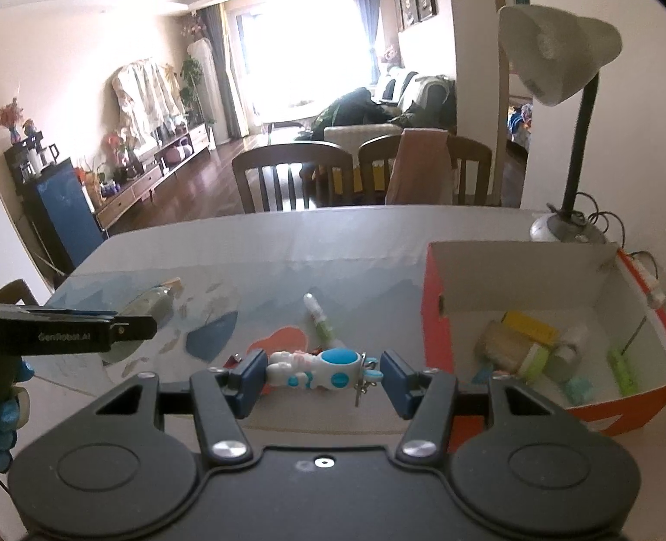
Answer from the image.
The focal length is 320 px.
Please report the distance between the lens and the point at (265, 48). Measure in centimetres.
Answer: It's about 381.7 centimetres away.
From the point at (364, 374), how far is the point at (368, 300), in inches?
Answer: I'd say 11.7 inches.
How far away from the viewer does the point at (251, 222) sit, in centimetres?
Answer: 64.0 centimetres or so.
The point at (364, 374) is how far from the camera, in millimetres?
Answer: 131 millimetres.
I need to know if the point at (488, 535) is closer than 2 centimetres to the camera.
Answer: no
